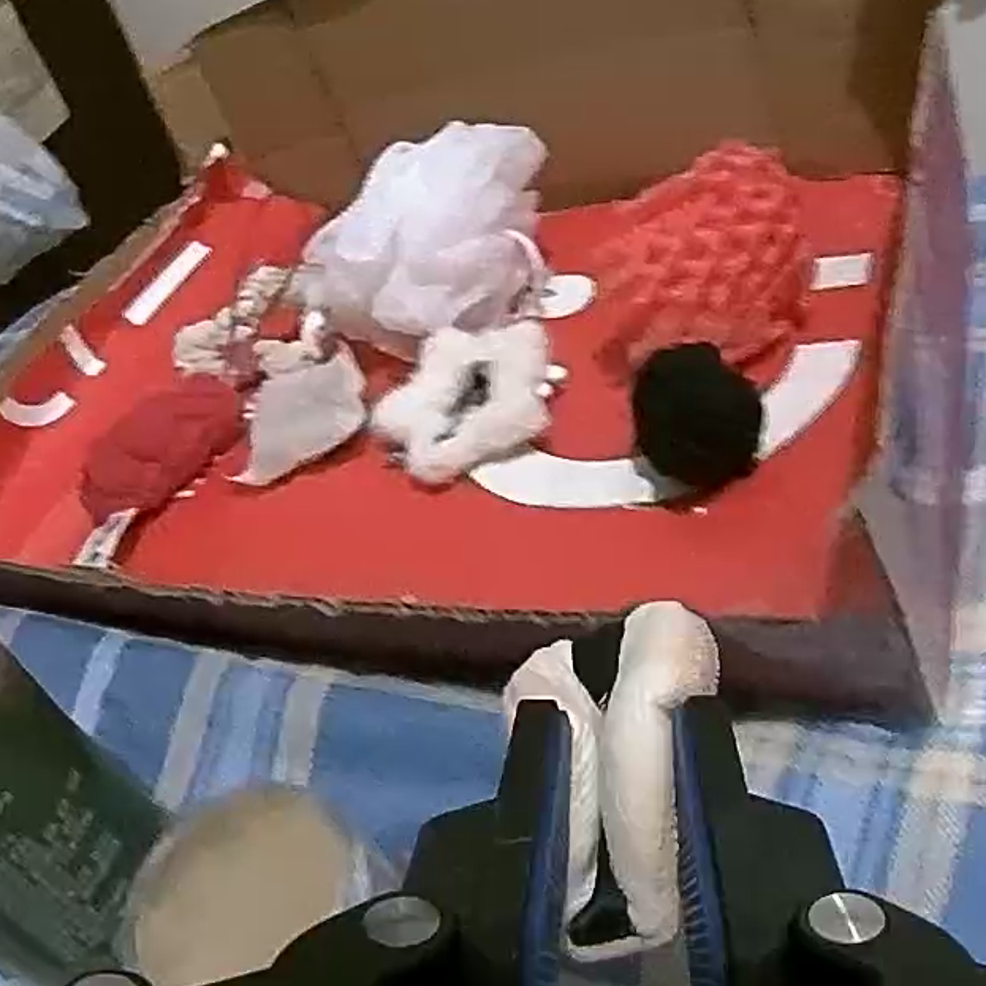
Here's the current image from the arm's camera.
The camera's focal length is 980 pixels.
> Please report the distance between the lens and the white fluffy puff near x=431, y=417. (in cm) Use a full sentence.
The white fluffy puff near x=431, y=417 appears at a camera distance of 30.9 centimetres.
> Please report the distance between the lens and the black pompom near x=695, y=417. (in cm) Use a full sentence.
The black pompom near x=695, y=417 appears at a camera distance of 24.6 centimetres.
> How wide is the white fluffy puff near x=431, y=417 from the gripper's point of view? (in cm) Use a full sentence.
From the image, the width of the white fluffy puff near x=431, y=417 is estimated at 6.0 centimetres.
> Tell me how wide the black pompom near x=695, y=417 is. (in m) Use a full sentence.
To grasp the black pompom near x=695, y=417, the gripper must open about 0.034 metres.
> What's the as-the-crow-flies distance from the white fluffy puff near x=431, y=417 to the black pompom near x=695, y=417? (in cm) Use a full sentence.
The distance from the white fluffy puff near x=431, y=417 to the black pompom near x=695, y=417 is 10.1 centimetres.
